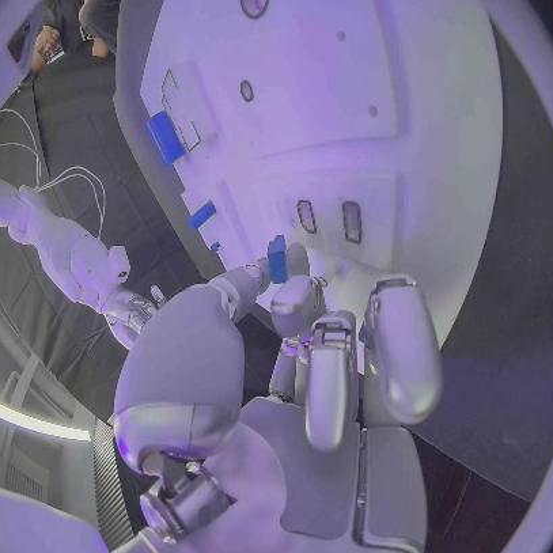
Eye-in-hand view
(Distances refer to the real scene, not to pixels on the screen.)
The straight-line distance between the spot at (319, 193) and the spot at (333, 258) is 0.050 m.
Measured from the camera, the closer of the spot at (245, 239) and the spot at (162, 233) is the spot at (245, 239).
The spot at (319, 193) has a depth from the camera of 0.115 m.
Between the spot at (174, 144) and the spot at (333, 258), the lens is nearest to the spot at (333, 258).
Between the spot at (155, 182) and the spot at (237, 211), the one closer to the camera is the spot at (237, 211).
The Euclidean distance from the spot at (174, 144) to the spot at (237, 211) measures 0.118 m.
